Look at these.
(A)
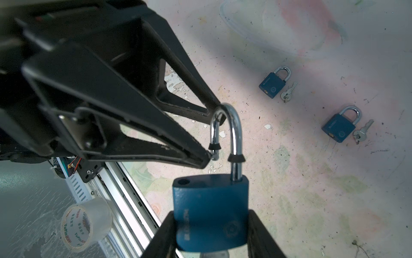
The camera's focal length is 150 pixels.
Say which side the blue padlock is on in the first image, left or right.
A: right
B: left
A

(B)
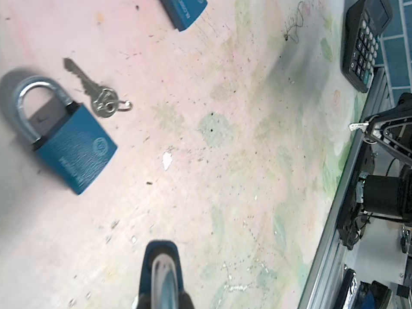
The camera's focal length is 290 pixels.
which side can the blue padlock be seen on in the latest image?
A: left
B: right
A

